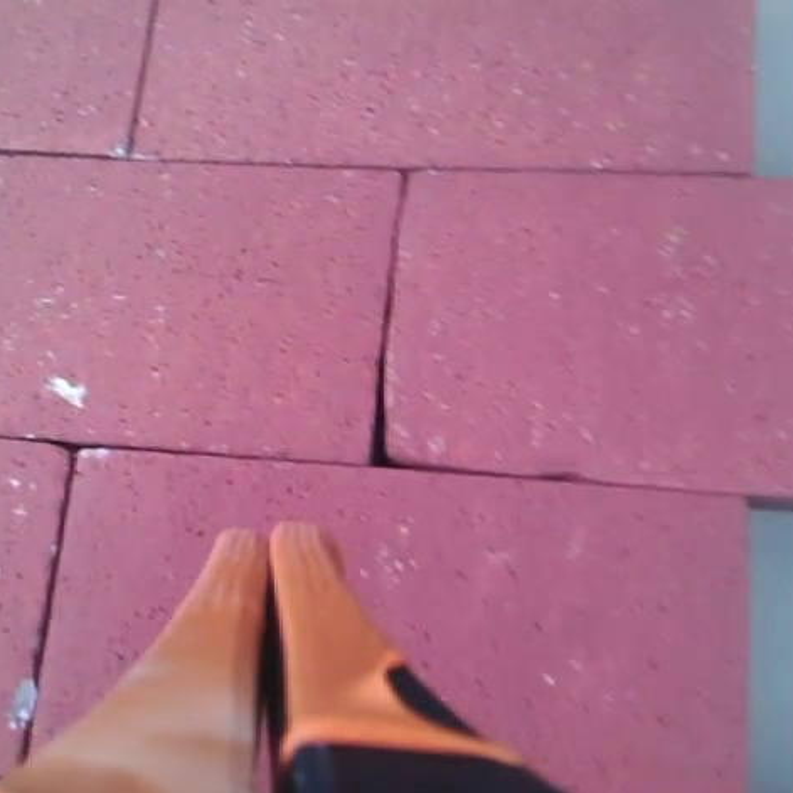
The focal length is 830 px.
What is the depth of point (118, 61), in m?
0.349
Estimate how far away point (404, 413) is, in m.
0.300
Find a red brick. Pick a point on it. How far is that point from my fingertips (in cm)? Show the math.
Where the fingertips would meet: pixel (274, 589), depth ≈ 12.0 cm
Red brick: pixel (377, 83), depth ≈ 33.0 cm
Ahead = object depth − fingertip depth = 33.0 − 12.0 = 21.0 cm
Right of the fingertips ≈ 4.0 cm
Down from the fingertips ≈ -14.5 cm
Distance = √(ahead² + right² + down²) = √(21.0² + 4.0² + (-14.5)²) = 25.8 cm
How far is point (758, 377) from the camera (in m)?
0.285
